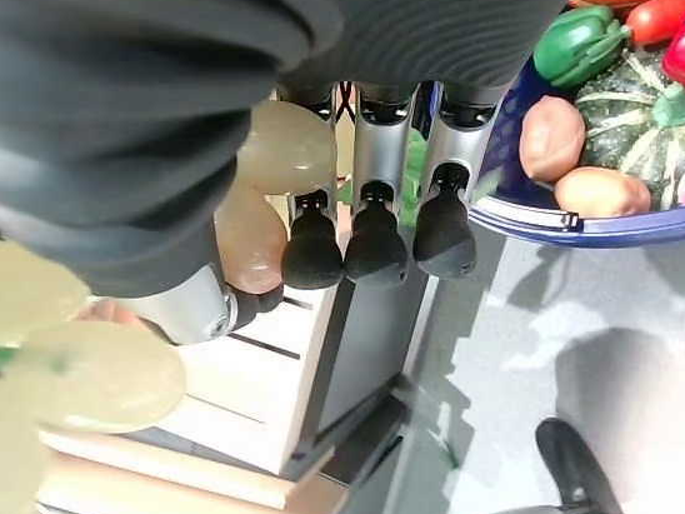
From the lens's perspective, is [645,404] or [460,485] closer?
[645,404]

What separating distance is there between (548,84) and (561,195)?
0.15 metres

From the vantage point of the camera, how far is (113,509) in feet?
1.38

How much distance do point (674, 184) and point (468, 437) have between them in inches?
21.30

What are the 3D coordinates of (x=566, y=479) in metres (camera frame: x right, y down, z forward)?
(0.336, 0.335, 0.579)

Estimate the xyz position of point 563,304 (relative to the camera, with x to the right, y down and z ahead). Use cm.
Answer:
(36.4, 8.0, 66.2)

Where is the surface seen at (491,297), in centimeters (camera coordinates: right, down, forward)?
(27.9, 7.7, 75.0)

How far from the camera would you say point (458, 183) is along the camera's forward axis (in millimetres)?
131

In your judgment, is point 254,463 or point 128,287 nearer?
point 128,287

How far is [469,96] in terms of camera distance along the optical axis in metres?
0.11

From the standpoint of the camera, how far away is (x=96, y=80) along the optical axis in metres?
0.04

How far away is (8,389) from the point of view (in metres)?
0.08

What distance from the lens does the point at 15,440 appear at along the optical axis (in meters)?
0.08

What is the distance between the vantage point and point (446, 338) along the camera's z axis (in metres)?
0.80

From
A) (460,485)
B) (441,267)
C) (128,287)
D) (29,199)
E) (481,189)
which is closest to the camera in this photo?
(29,199)

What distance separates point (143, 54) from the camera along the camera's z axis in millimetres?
46

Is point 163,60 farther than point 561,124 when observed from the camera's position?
No

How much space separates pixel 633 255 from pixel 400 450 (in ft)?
1.91

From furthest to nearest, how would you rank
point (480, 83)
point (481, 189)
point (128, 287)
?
point (481, 189), point (480, 83), point (128, 287)

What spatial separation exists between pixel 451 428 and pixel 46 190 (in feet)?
2.77

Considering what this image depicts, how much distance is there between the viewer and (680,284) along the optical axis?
1.837 ft

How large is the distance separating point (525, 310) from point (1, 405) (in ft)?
2.43

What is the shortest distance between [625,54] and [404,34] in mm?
524
